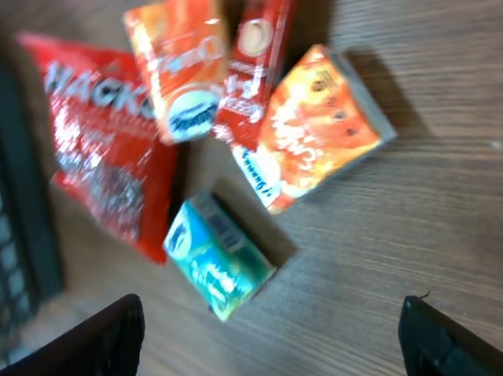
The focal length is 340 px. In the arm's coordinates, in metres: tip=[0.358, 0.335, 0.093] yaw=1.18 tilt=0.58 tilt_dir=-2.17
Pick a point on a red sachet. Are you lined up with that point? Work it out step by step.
Red sachet: at (253, 61)
Going straight down, the gripper lands at: (380, 202)
Error right in the picture ≈ -0.060 m
Error up in the picture ≈ 0.068 m
Picture right, in the arm's axes = (cos(yaw), sin(yaw)) = (cos(1.18), sin(1.18)) = (0.381, 0.925)
Picture up, in the arm's axes = (-sin(yaw), cos(yaw)) = (-0.925, 0.381)
Move = error right × picture right + error up × picture up = -0.060 × (0.381, 0.925) + 0.068 × (-0.925, 0.381) = (-0.086, -0.030) m
Goal = tip + move = (0.358, 0.335) + (-0.086, -0.030) = (0.272, 0.305) m
Length of the move = √((-0.086)² + (-0.030)²) = 0.091 m
Lined up (within 0.02 m)? 0.091 ≥ 0.02, so no
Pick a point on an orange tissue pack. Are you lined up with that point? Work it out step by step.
Orange tissue pack: at (319, 130)
Going straight down, the gripper lands at: (380, 202)
Error right in the picture ≈ -0.020 m
Error up in the picture ≈ 0.039 m
Picture right, in the arm's axes = (cos(yaw), sin(yaw)) = (cos(1.18), sin(1.18)) = (0.381, 0.925)
Picture up, in the arm's axes = (-sin(yaw), cos(yaw)) = (-0.925, 0.381)
Move = error right × picture right + error up × picture up = -0.020 × (0.381, 0.925) + 0.039 × (-0.925, 0.381) = (-0.044, -0.004) m
Goal = tip + move = (0.358, 0.335) + (-0.044, -0.004) = (0.314, 0.331) m
Length of the move = √((-0.044)² + (-0.004)²) = 0.044 m
Lined up (within 0.02 m)? 0.044 ≥ 0.02, so no
